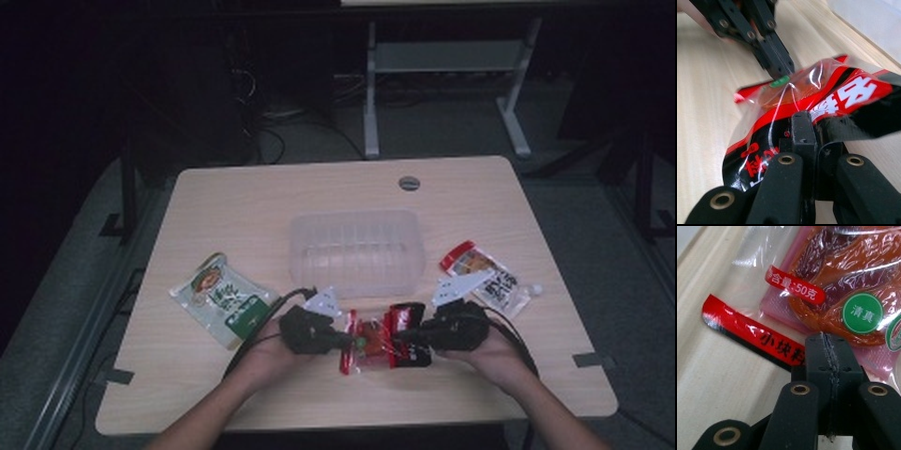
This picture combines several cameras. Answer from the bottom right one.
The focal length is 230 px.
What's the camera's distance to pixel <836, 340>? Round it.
9 centimeters

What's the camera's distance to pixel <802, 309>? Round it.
10 centimeters

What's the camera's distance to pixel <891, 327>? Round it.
10 centimeters

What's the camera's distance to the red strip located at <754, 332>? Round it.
12 centimeters

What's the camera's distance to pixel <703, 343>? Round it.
12 centimeters

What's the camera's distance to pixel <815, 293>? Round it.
11 centimeters

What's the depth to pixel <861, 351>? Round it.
10 centimeters

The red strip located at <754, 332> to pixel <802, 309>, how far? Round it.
3 centimeters

